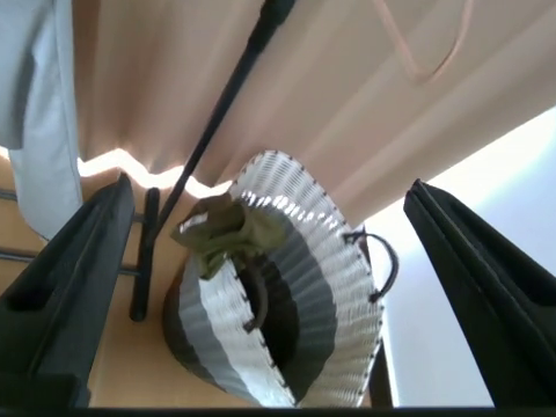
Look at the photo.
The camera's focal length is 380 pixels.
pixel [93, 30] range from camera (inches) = 27
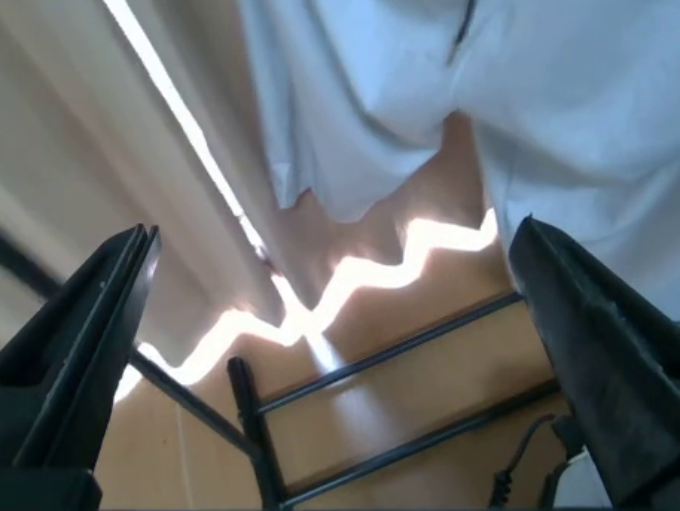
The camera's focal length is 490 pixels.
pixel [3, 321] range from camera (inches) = 29
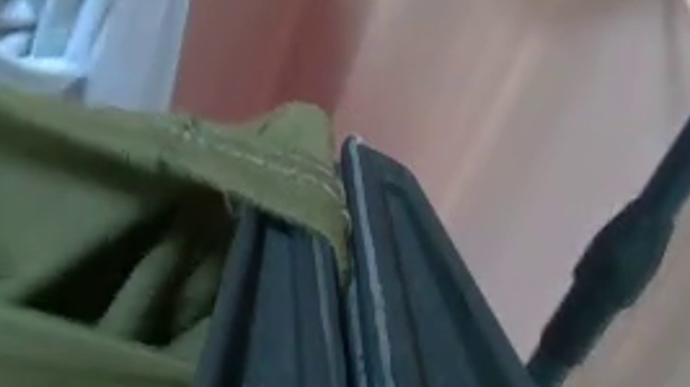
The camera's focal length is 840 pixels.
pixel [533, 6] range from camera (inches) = 24
